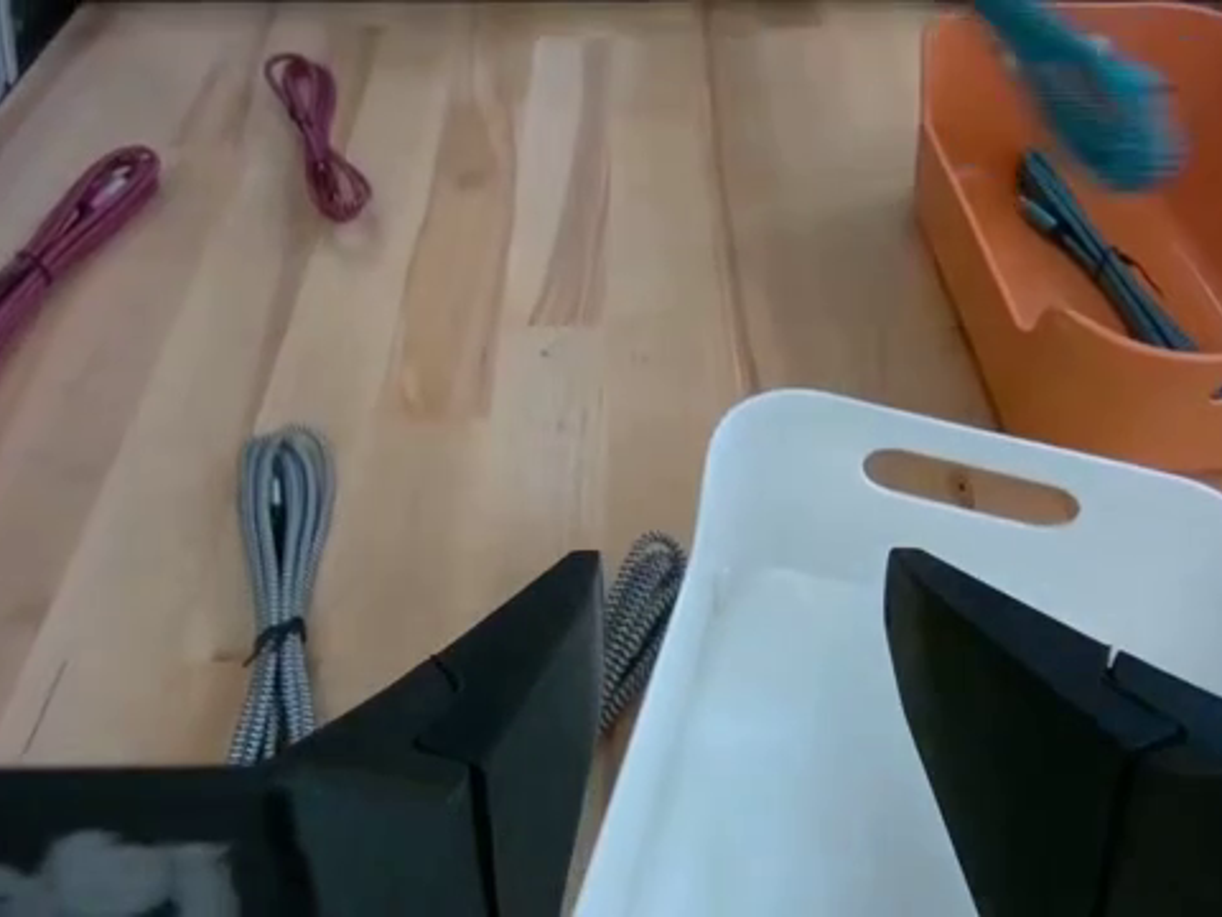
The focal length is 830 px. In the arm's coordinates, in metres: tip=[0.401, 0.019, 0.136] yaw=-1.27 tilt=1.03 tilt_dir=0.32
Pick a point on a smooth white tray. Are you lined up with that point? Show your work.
Smooth white tray: at (772, 818)
Where the gripper would land if it went straight down: (742, 858)
Error right in the picture: about 0.008 m
Error up in the picture: about 0.010 m
Picture right, in the arm's axes = (cos(yaw), sin(yaw)) = (cos(-1.27), sin(-1.27)) = (0.296, -0.955)
Picture up, in the arm's axes = (-sin(yaw), cos(yaw)) = (0.955, 0.296)
Move = error right * picture right + error up * picture up = 0.008 * (0.296, -0.955) + 0.010 * (0.955, 0.296) = (0.012, -0.005) m
Goal = tip + move = (0.401, 0.019) + (0.012, -0.005) = (0.413, 0.014) m
Distance to move = sqrt(0.012^2 + (-0.005)^2) = 0.013 m
Lined up (within 0.02 m)? 0.013 < 0.02, so yes
